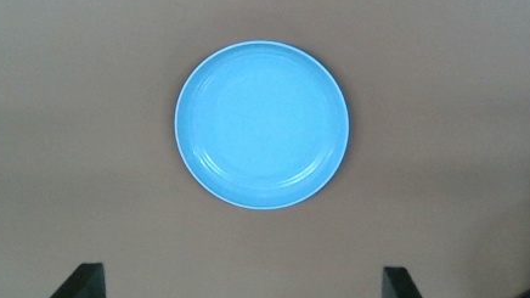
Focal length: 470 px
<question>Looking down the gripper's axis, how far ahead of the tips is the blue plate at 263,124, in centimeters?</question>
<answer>39.4</answer>
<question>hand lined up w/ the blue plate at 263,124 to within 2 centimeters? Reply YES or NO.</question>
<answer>YES</answer>
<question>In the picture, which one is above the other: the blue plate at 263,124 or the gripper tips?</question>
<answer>the blue plate at 263,124</answer>
